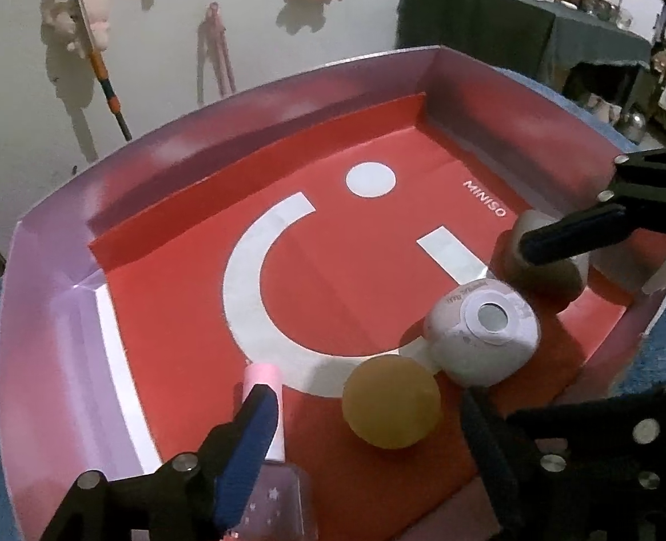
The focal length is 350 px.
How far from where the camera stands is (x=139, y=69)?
0.871 metres

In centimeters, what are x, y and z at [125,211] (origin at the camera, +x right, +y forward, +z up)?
(-12.8, 18.8, 3.8)

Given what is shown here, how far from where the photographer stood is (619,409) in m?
0.067

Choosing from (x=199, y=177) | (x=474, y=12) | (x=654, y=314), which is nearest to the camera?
(x=654, y=314)

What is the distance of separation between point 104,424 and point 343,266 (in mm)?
154

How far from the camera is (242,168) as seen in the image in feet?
0.679

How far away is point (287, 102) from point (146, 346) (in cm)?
16.4

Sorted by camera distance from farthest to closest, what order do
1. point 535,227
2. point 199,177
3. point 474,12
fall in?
point 474,12, point 199,177, point 535,227

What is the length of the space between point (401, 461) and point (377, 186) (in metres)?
0.162

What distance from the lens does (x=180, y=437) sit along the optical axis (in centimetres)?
13.8

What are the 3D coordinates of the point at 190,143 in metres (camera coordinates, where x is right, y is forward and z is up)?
(-0.085, 0.187, 0.075)

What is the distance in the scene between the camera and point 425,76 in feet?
0.779

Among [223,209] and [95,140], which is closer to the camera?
[223,209]

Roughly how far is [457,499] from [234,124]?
0.223m

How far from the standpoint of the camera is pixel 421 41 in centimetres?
118.8

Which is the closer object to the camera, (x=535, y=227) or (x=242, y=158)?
(x=535, y=227)

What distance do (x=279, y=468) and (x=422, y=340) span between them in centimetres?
8.7

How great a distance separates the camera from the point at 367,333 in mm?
163

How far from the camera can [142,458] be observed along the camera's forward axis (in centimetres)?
13.1

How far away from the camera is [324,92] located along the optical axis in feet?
0.691

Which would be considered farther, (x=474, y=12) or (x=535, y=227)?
(x=474, y=12)

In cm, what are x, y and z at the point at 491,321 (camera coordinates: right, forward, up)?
(6.6, 13.5, -2.0)

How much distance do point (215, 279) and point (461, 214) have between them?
5.85 inches
